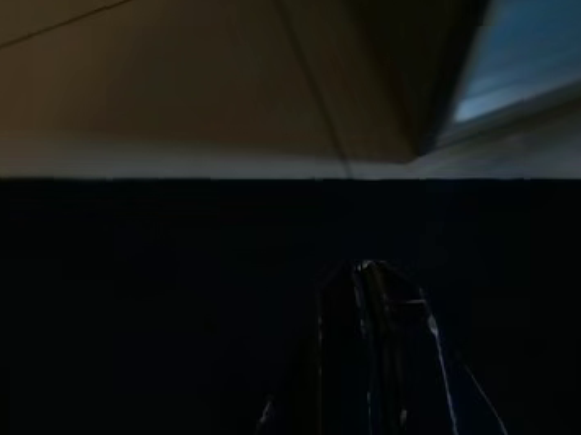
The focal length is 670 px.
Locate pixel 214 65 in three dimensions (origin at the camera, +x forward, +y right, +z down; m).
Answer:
(0.792, -0.088, -0.180)

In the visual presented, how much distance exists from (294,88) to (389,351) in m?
0.72

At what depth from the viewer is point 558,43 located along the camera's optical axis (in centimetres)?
58.9

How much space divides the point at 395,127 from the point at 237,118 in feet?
0.60

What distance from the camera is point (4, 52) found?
819 millimetres

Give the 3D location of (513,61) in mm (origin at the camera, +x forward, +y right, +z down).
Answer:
(596, 204, -143)

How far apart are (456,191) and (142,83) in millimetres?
385

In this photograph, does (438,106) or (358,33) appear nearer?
(438,106)

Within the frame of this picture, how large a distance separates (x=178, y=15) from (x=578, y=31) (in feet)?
1.51

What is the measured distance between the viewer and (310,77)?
0.78 metres

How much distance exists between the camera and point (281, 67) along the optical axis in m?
0.78

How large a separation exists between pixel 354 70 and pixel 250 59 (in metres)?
0.12

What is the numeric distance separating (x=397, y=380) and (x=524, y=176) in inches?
27.05

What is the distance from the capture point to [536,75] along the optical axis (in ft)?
2.05

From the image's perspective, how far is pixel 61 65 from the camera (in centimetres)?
80.9

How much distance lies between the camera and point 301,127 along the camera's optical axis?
0.76 metres

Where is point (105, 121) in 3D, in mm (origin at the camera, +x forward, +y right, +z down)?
(792, -215, -113)

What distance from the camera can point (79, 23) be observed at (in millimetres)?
816

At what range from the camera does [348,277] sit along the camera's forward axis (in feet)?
0.32
